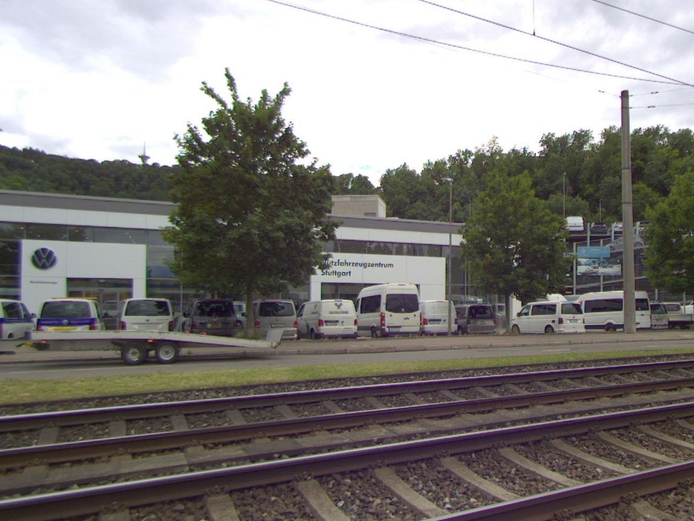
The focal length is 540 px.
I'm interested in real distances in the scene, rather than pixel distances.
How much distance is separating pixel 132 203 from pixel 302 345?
1832 centimetres

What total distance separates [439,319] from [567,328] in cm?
592

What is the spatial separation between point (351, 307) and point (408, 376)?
48.9 ft

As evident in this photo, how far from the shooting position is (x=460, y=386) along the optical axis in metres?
8.58

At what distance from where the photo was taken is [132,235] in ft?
118

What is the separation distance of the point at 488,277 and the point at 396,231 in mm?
13349

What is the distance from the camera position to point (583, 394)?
25.2 ft

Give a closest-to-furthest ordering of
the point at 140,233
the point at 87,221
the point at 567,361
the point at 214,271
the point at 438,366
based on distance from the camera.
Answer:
the point at 438,366, the point at 567,361, the point at 214,271, the point at 87,221, the point at 140,233

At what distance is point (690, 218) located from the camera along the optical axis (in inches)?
1045

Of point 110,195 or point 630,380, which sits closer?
point 630,380

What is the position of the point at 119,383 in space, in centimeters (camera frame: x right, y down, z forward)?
(-340, 180, 859)

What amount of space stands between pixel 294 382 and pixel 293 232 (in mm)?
11210

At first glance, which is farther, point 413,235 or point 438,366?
point 413,235

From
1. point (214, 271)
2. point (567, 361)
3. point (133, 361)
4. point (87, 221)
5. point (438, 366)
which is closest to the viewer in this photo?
point (438, 366)

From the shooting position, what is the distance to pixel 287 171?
2119cm

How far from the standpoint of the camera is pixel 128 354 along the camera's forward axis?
535 inches

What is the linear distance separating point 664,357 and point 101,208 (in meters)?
28.8

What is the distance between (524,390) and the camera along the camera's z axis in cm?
837

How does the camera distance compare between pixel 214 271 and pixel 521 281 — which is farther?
pixel 521 281

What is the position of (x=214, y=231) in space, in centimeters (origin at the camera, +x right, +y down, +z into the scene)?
(-448, -95, 1938)

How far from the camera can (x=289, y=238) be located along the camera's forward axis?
19360 millimetres

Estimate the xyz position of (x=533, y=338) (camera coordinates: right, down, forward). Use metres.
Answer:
(7.18, 2.86, 19.79)

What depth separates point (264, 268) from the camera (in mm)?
20556
